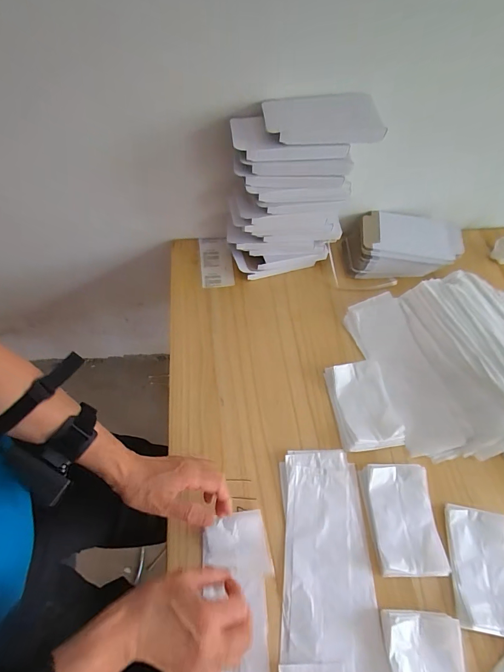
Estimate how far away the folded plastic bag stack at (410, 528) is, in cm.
45.9
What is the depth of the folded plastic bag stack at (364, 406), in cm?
53.6
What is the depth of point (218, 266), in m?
0.685
